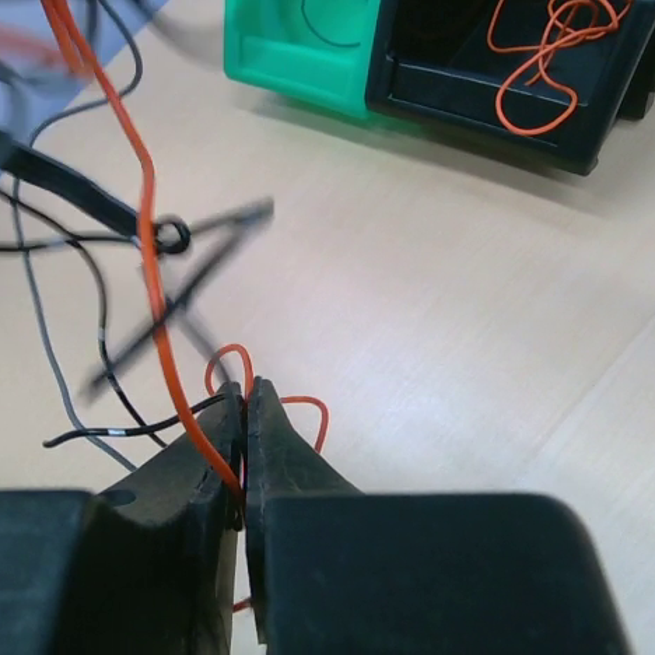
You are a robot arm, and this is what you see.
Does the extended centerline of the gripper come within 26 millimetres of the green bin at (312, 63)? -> no
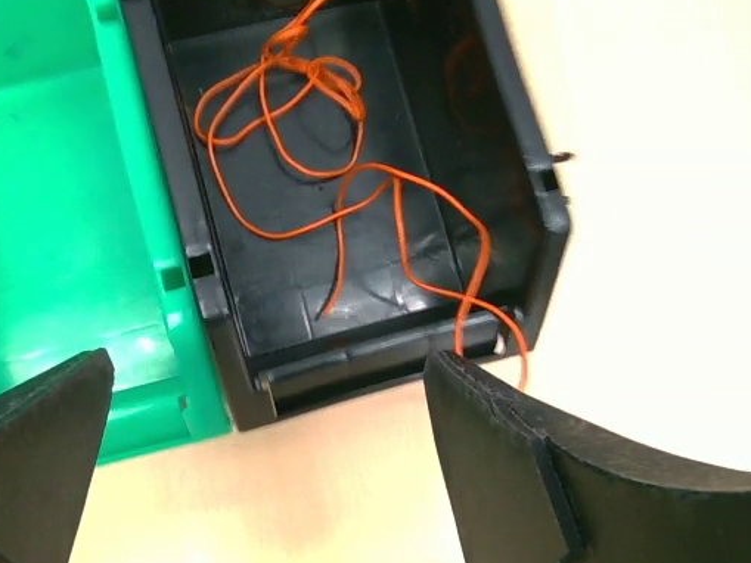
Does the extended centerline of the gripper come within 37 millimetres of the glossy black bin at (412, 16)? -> no
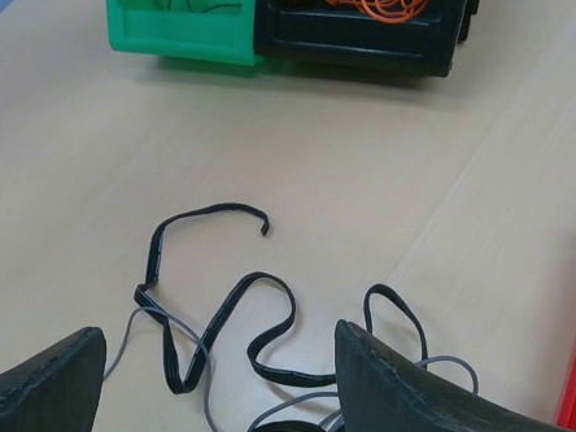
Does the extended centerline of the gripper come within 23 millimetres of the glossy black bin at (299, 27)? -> no
